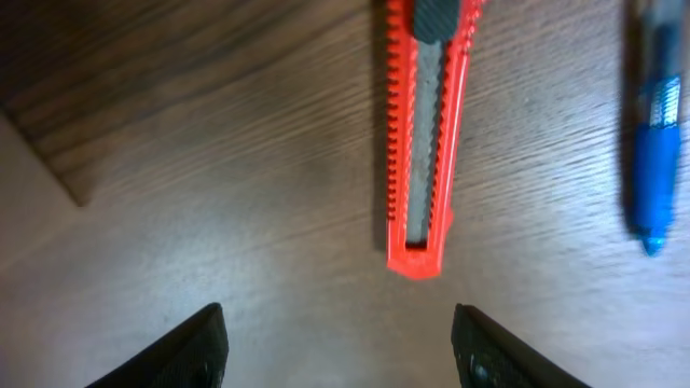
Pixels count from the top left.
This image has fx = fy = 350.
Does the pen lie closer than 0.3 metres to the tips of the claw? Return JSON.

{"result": true}

